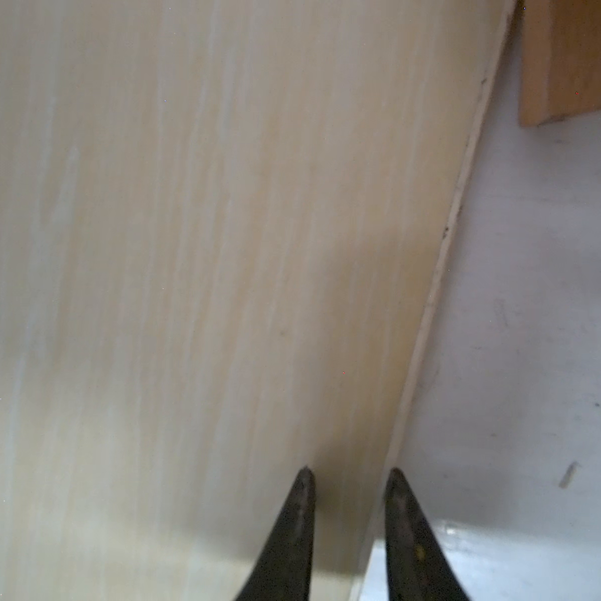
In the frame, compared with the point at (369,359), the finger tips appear lower.
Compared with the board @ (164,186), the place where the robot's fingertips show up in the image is lower.
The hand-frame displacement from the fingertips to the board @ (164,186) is 50mm left, 71mm up and 32mm forward.
